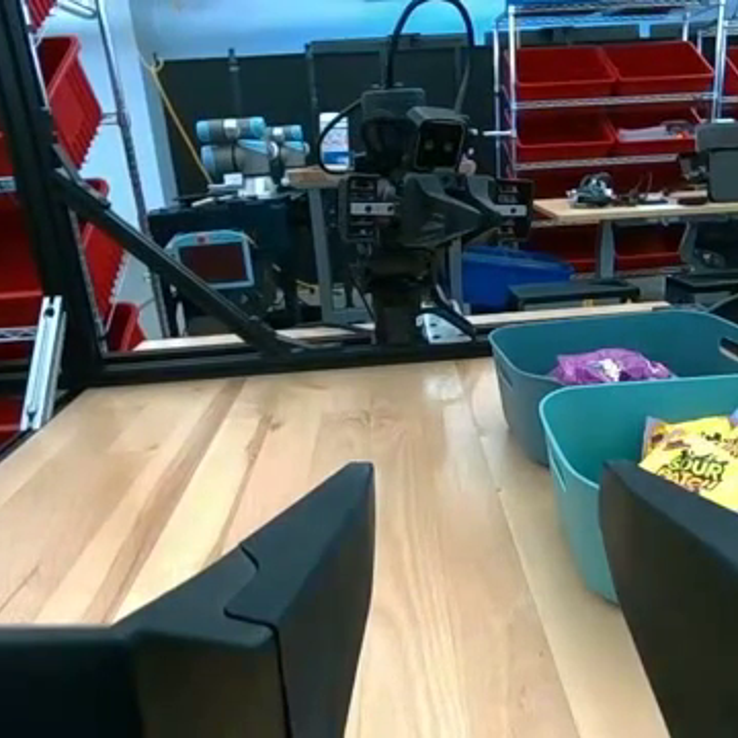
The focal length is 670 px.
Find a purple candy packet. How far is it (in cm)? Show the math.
Location: (611, 365)
Endpoints: (553, 370), (654, 362)
Span in the image = √((654 - 553)² + (370 - 362)²) = 101 px
True span ≈ 7.9 cm
Distance from the camera = focal length · true span / span in the image = 670 · 7.9 / 101 = 52.4 cm
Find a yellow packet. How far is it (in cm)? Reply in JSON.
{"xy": [689, 460], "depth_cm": 39.2}
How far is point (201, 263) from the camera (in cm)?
268.3
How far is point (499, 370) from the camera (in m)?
0.53
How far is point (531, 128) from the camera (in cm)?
348.7
